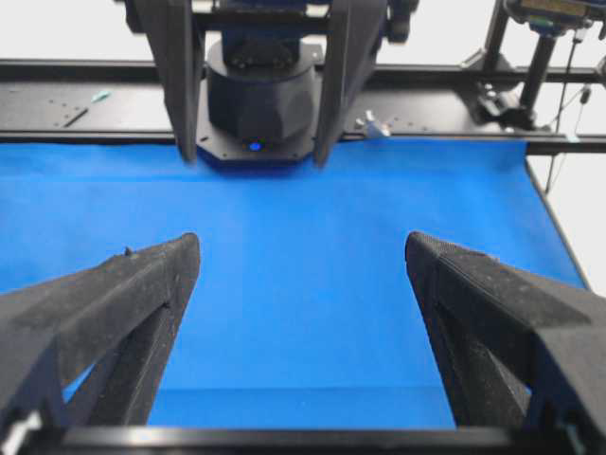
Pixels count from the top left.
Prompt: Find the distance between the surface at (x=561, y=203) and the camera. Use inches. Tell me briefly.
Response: From the lens, the surface at (x=561, y=203) is about 26.1 inches away.

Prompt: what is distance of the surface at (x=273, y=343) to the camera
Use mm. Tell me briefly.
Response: The depth of the surface at (x=273, y=343) is 514 millimeters.

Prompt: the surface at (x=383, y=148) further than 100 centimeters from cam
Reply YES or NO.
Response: NO

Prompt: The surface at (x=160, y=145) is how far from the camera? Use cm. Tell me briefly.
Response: The surface at (x=160, y=145) is at a depth of 69.5 centimeters.

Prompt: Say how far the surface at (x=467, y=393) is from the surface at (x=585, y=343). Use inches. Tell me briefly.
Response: The distance separating the surface at (x=467, y=393) and the surface at (x=585, y=343) is roughly 1.6 inches.

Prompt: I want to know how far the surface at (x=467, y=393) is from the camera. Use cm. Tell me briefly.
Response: In camera coordinates, the surface at (x=467, y=393) has a depth of 12.6 centimeters.

